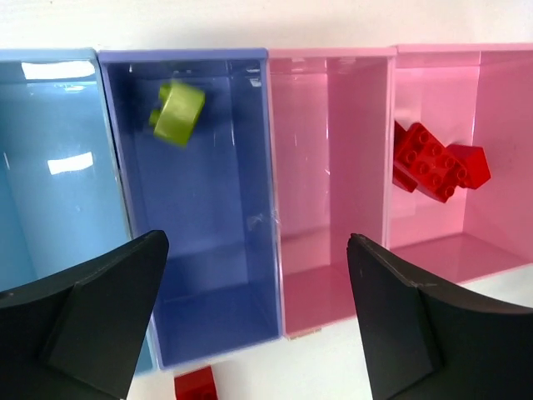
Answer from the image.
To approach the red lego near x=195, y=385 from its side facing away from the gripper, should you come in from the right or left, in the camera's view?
left
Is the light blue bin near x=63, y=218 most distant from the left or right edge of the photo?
right
